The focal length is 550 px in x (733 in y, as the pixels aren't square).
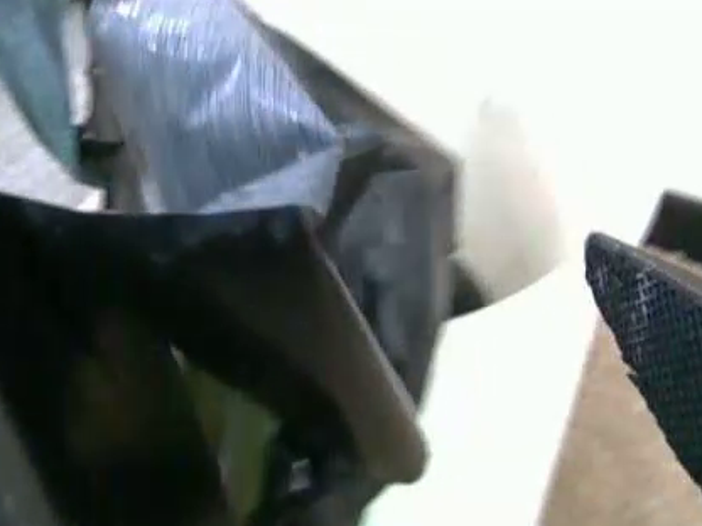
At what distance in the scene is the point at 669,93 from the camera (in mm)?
539

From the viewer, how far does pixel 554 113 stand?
60.4cm

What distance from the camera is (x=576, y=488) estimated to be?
447mm

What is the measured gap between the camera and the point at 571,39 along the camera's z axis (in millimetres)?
562

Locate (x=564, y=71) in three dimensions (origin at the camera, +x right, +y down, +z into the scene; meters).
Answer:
(0.213, -0.146, 0.578)

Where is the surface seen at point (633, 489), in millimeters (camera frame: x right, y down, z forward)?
(208, 126, 444)

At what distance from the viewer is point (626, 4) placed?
0.52 meters

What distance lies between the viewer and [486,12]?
59.3cm

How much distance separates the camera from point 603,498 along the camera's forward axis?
1.447 feet

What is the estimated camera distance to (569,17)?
1.818 ft

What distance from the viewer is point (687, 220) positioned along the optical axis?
57.8 centimetres
